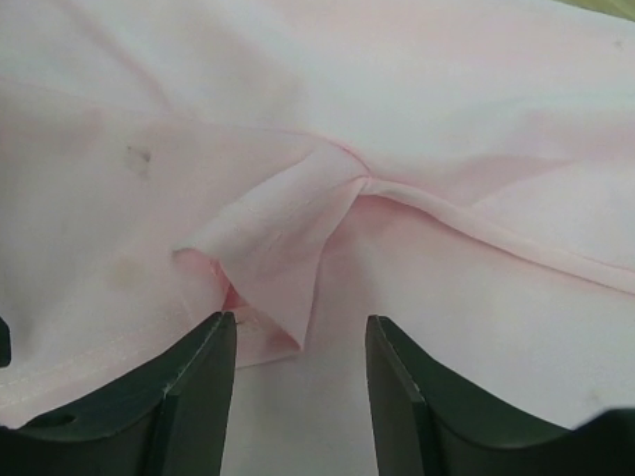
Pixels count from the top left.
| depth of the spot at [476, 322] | 184 mm |
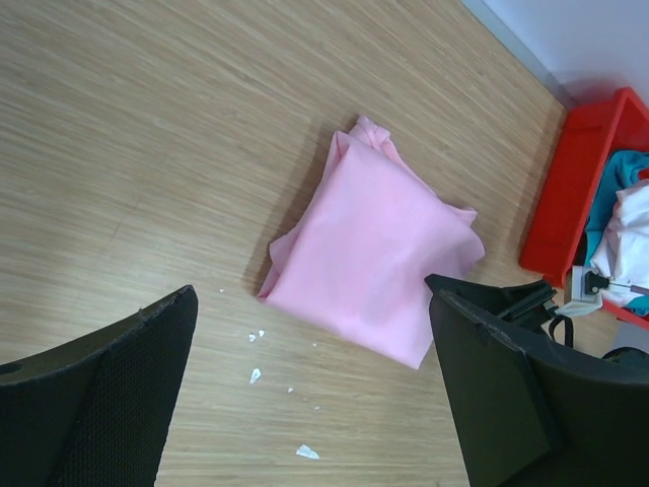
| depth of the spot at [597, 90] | 588 mm |
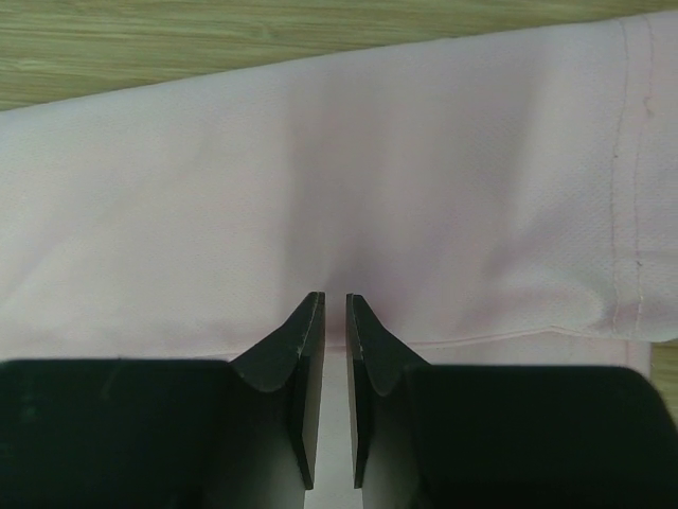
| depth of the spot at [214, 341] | 169 mm |
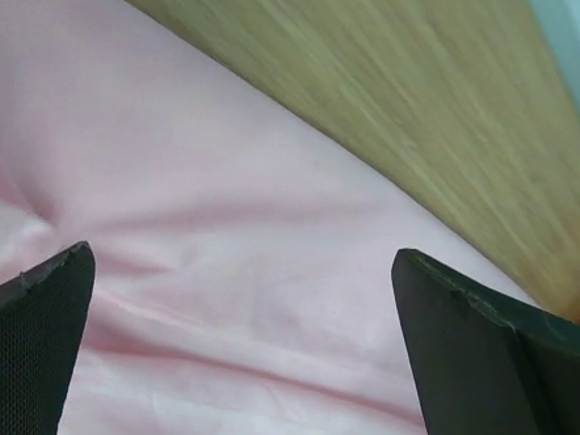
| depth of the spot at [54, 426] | 117 mm |
